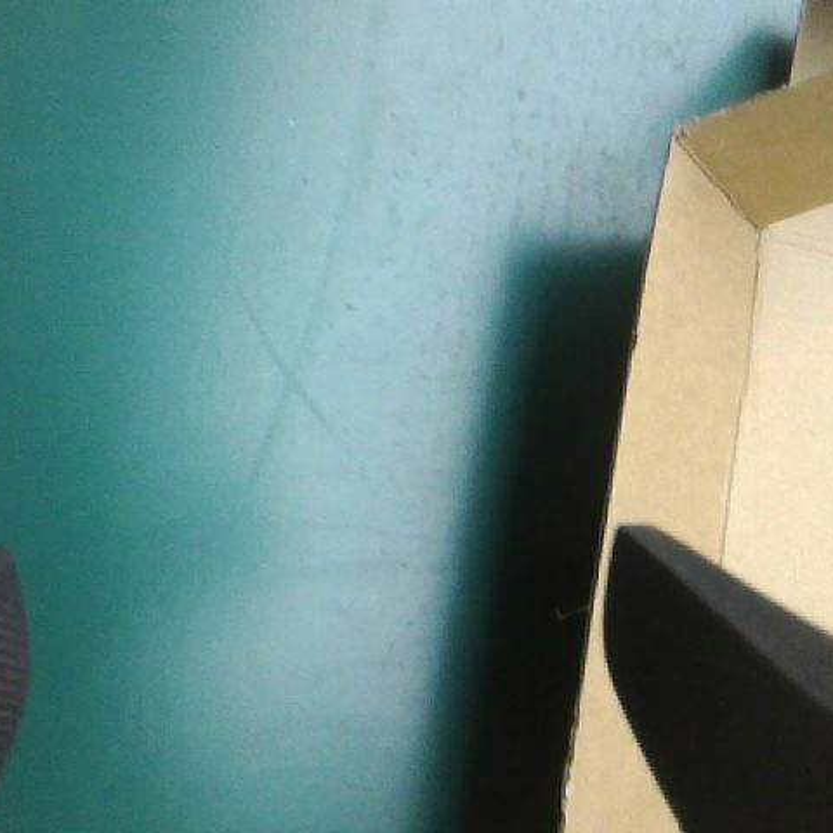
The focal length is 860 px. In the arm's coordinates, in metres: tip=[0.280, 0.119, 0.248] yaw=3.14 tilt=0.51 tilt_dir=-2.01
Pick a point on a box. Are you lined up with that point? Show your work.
Box: pixel (741, 441)
Spot straight below the gripper: (188, 515)
Gap right in the image ≈ 0.223 m
Gap up in the image ≈ 0.020 m
Image right, in the arm's axes = (cos(yaw), sin(yaw)) = (cos(3.14), sin(3.14)) = (-1.000, 0.002)
Image up, in the arm's axes = (-sin(yaw), cos(yaw)) = (-0.002, -1.000)
Move = gap right × image right + gap up × image up = 0.223 × (-1.000, 0.002) + 0.020 × (-0.002, -1.000) = (-0.223, -0.020) m
Goal = tip + move = (0.280, 0.119) + (-0.223, -0.020) = (0.057, 0.099) m
Distance to move = √((-0.223)² + (-0.020)²) = 0.224 m
Lined up (within 0.02 m)? 0.224 ≥ 0.02, so no
